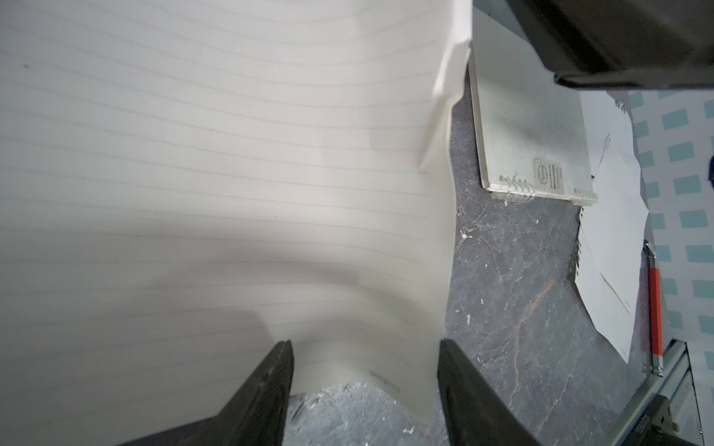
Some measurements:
- Which vertical edge of the picture, left or right, is nearest to the lined page at pixel <227, 183>?
- Left.
- In a depth map from this camera where larger values mean farther, would the lined page at pixel <227, 183> have a smaller value than the notebook at pixel <531, 144>?
- Yes.
- Which half of the picture (left or right) would you mask so that the lined page at pixel <227, 183> stays visible?
- Right.
- If the goal is to get the notebook at pixel <531, 144> nearer the photo's vertical midline, should I tap its left or right side?
- Right.
- Would shifting the gripper slightly rightward, as seen by the camera, bring it nearer to the notebook at pixel <531, 144>?
- Yes.
